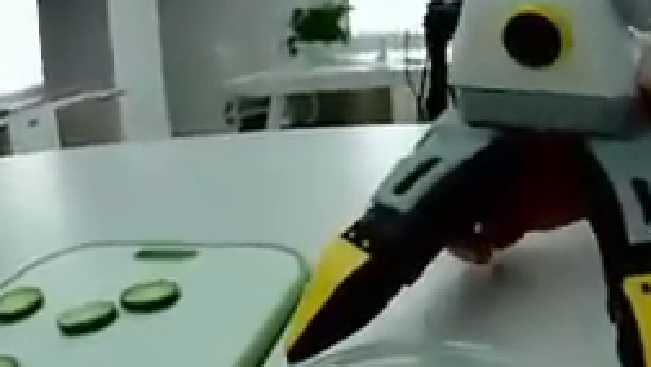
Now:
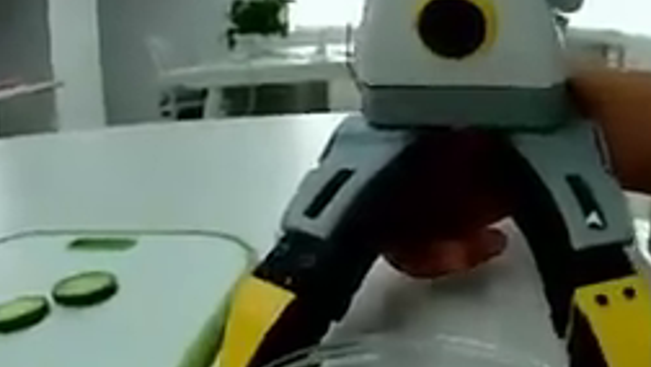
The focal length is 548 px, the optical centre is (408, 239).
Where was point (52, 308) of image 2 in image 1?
[120, 313]
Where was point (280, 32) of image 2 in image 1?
[341, 39]
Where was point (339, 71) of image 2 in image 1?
[399, 78]
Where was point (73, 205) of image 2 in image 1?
[139, 216]
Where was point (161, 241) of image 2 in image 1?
[222, 253]
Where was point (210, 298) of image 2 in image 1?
[266, 304]
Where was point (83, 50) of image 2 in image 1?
[146, 58]
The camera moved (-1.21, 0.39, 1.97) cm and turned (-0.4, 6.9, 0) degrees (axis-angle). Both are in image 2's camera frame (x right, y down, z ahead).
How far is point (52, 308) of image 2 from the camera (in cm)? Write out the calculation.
In image 1: (120, 313)
Lens distortion: too large to triangulate
Depth ~ 20.0 cm
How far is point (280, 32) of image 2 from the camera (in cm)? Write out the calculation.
In image 1: (341, 39)
Lens distortion: too large to triangulate
Depth ~ 275.4 cm
